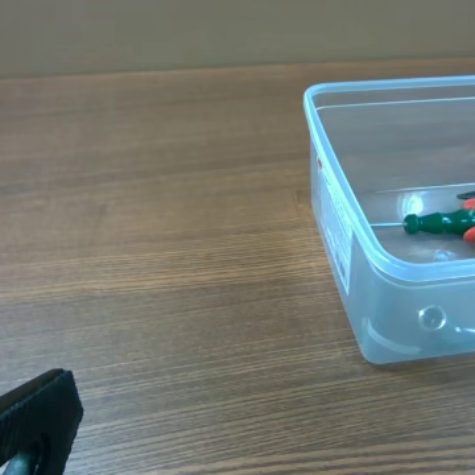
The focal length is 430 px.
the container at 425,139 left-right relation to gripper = right
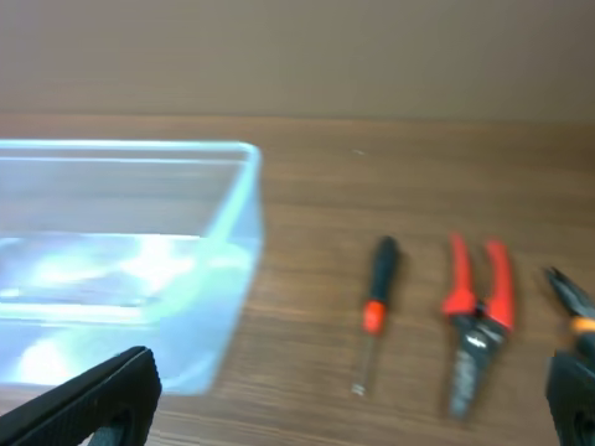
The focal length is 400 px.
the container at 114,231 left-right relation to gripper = left
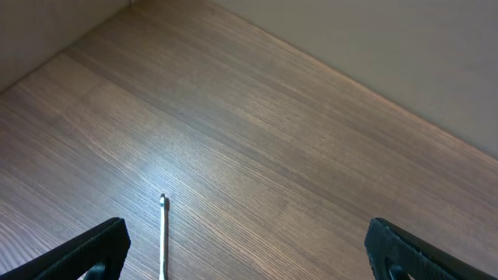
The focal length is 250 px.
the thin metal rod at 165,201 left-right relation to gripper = left
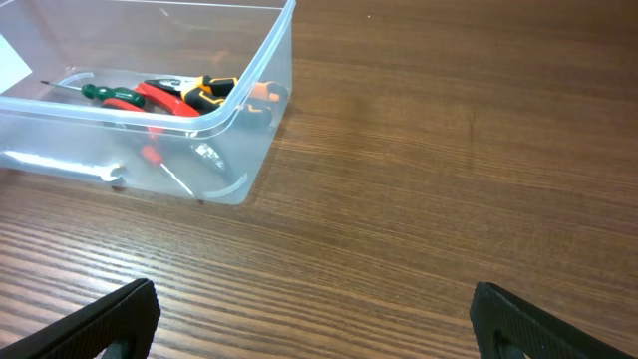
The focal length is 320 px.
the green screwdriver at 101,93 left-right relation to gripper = left
